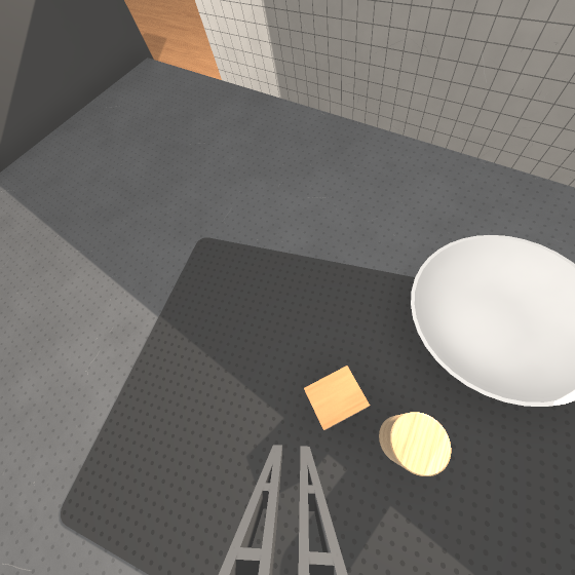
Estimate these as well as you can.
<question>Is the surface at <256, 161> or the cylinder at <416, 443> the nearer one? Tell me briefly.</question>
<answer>Looks like the cylinder at <416, 443>.</answer>
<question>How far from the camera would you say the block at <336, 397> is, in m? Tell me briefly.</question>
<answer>It's roughly 0.23 m from the lens.</answer>
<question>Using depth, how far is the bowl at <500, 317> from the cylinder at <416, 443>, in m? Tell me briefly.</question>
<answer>It comes to 0.16 m.</answer>
